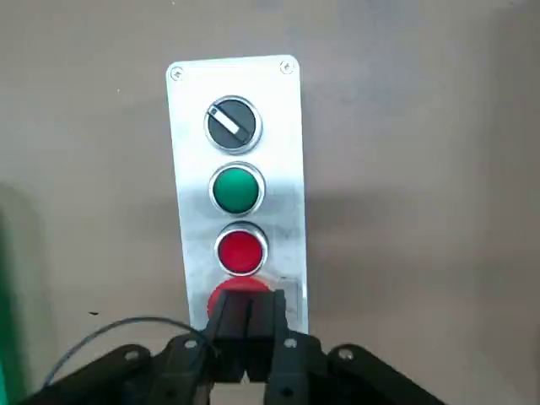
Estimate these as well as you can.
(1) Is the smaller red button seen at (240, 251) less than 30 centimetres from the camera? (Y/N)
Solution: Y
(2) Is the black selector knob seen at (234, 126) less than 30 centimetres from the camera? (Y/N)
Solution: Y
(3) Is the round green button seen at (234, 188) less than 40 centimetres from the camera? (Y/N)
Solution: Y
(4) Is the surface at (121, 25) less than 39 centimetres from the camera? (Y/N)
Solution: Y
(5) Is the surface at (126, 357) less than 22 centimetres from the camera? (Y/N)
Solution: Y
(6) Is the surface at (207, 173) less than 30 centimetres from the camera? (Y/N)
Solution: Y
